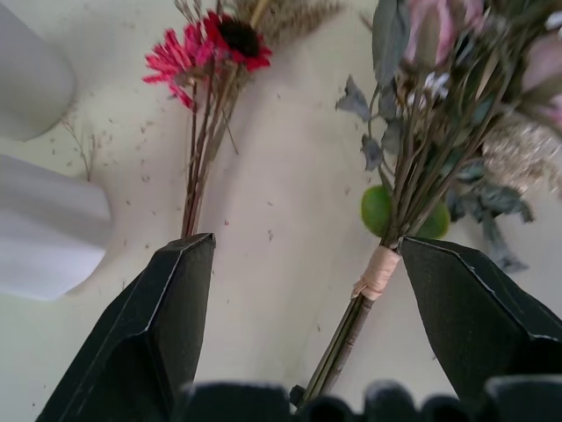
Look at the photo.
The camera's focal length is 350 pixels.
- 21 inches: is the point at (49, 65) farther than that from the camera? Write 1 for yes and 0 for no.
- 0
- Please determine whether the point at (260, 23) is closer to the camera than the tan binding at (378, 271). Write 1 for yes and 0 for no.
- 0
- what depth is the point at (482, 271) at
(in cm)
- 7.1 centimetres
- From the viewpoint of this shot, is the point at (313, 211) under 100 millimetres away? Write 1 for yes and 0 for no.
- 0
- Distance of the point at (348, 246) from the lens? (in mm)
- 206 millimetres
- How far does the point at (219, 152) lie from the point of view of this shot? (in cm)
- 23.7 centimetres
